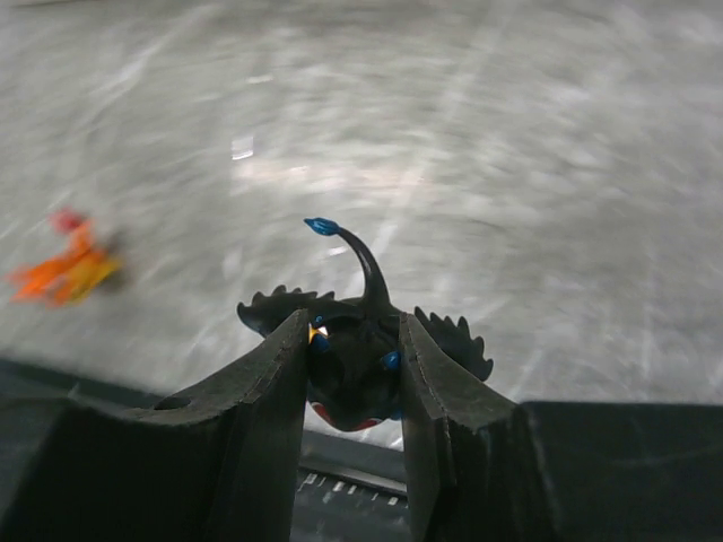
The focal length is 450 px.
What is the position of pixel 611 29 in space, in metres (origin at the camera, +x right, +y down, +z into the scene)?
(0.145, -0.143, 0.263)

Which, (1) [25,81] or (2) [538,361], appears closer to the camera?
(2) [538,361]

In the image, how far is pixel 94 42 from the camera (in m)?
0.37

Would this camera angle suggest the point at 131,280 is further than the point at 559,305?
Yes

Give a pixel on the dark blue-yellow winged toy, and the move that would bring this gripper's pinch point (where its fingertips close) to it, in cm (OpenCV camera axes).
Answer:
(362, 363), offset (0.3, 0.9, -1.9)

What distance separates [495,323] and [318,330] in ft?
0.61

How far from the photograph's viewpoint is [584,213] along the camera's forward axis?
0.889ft

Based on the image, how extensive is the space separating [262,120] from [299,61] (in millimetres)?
50

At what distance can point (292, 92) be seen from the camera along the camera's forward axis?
32.4 cm

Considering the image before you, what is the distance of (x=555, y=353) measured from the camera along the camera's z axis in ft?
0.92

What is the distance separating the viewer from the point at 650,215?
0.855 feet

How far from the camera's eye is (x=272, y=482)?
0.07 meters

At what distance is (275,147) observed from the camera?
1.081 feet

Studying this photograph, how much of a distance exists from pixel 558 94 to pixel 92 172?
0.37 m

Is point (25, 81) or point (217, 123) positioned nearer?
point (217, 123)

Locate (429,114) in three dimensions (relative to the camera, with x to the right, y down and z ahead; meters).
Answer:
(0.040, -0.103, 0.296)

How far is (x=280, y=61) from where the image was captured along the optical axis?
1.067 feet
